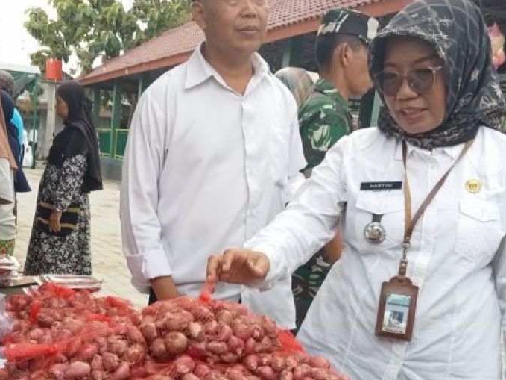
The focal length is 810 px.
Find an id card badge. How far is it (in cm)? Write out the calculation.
Position in the image: (397, 308)
Edges: (393, 339), (402, 276)
Size in the image = √((402 - 393)² + (339 - 276)²) = 64 px
Actual size ≈ 12.1 cm
Distance from the camera = focal length × actual size / size in the image = 810 × 12.1 / 64 = 153.1 cm
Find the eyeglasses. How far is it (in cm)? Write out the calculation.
Position in the image: (411, 78)
Edges: (376, 83), (443, 67)
Size in the image = √((443 - 376)² + (83 - 67)²) = 69 px
Actual size ≈ 13.3 cm
Distance from the camera = focal length × actual size / size in the image = 810 × 13.3 / 69 = 156.1 cm
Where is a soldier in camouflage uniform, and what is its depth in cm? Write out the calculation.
Position in the image: (330, 122)
Edges: (298, 325), (346, 11)
Size in the image = √((346 - 298)² + (325 - 11)²) = 318 px
Actual size ≈ 95.6 cm
Distance from the camera = focal length × actual size / size in the image = 810 × 95.6 / 318 = 243.5 cm
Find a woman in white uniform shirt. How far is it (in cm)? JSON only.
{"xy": [445, 243], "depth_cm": 154.5}
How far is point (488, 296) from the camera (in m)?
1.574
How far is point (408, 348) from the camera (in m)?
1.576
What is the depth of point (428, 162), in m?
1.586
